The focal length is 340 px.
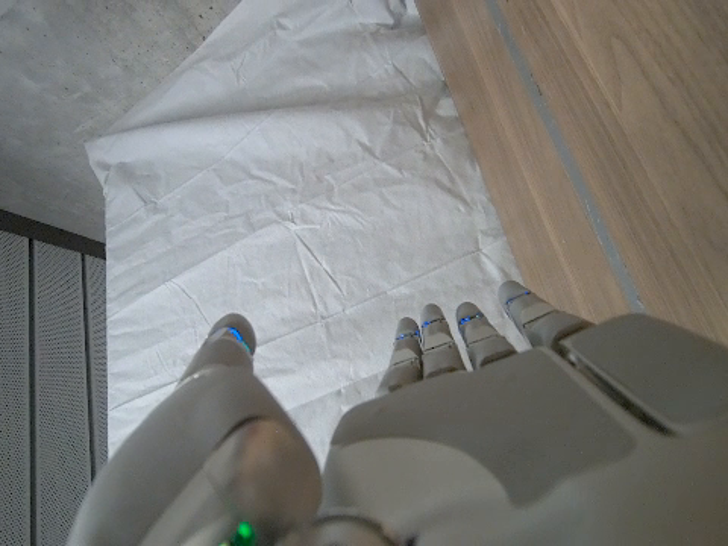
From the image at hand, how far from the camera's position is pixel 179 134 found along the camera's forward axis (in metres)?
0.780

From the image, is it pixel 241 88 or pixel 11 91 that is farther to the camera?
pixel 11 91

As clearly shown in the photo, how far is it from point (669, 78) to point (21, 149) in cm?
151.3

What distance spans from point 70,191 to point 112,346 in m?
0.899

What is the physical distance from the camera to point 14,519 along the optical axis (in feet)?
3.210

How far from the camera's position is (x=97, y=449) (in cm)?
126.6

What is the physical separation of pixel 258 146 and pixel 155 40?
0.459 m

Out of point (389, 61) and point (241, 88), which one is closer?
point (389, 61)

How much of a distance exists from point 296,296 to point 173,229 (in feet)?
1.138

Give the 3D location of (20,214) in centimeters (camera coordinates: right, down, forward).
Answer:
(-133.7, -20.7, 127.4)

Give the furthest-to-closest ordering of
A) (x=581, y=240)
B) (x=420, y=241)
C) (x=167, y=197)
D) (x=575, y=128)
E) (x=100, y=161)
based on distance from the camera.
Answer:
(x=100, y=161), (x=167, y=197), (x=420, y=241), (x=581, y=240), (x=575, y=128)

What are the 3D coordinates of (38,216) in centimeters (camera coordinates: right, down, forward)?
(-129.6, -20.6, 130.6)

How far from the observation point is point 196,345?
637mm

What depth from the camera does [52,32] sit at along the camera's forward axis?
0.793 metres

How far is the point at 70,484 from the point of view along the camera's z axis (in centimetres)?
114.4

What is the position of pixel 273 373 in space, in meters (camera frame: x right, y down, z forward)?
(-0.161, 0.165, 0.583)

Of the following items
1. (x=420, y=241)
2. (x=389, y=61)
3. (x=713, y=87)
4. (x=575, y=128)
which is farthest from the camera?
(x=389, y=61)

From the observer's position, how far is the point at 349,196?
621 millimetres

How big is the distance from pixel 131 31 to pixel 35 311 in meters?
1.026

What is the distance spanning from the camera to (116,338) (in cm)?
69.8

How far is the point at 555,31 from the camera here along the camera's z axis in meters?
0.257

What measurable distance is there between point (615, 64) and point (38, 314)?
173.3 cm

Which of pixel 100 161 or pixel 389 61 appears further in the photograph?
pixel 100 161
